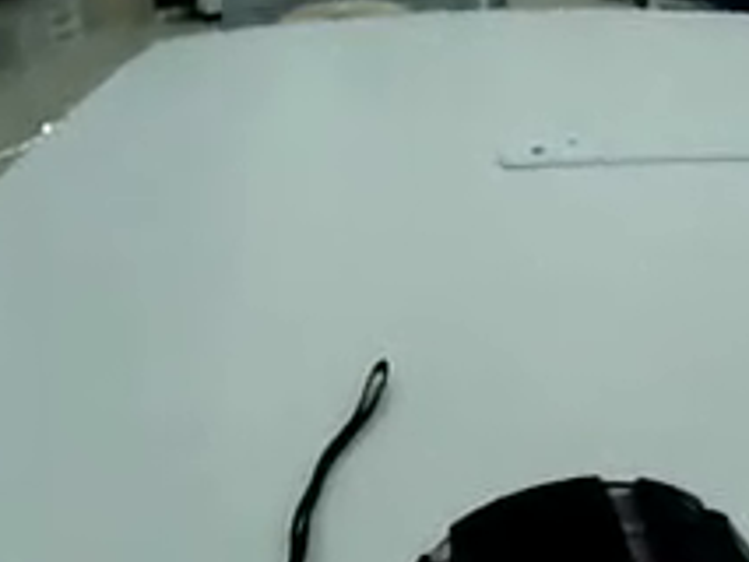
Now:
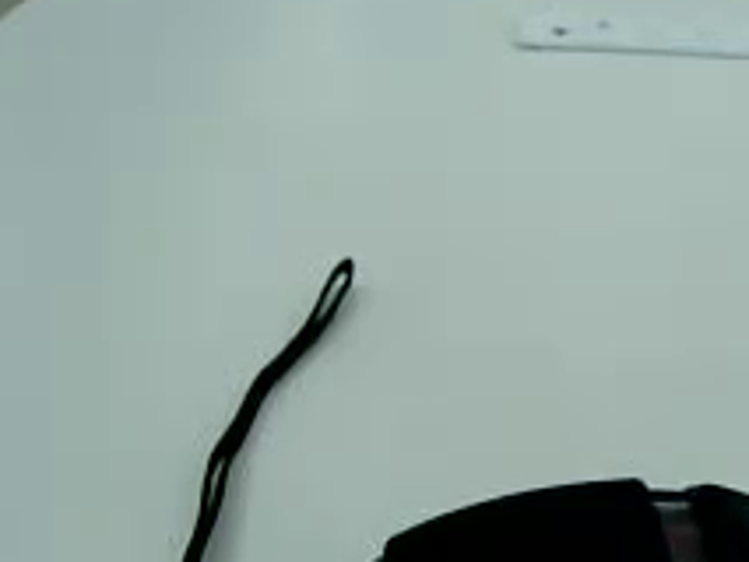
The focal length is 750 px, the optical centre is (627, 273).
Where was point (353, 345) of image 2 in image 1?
[397, 428]
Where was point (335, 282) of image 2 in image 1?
[374, 380]
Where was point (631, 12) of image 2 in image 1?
[603, 121]
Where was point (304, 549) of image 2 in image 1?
out of view
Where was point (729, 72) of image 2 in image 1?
[692, 171]
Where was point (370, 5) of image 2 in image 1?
[371, 131]
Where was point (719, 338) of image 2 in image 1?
[688, 403]
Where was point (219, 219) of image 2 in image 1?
[270, 332]
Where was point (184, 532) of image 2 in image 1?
out of view
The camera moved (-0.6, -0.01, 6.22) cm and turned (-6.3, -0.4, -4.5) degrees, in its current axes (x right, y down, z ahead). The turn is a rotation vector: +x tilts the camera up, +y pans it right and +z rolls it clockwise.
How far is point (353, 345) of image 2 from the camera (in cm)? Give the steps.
Same point in image 1: (397, 428)
Lens distortion: too large to triangulate
Depth ≈ 21.9 cm
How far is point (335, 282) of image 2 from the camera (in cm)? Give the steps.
Same point in image 1: (374, 380)
Lens distortion: too large to triangulate
Depth ≈ 23.8 cm
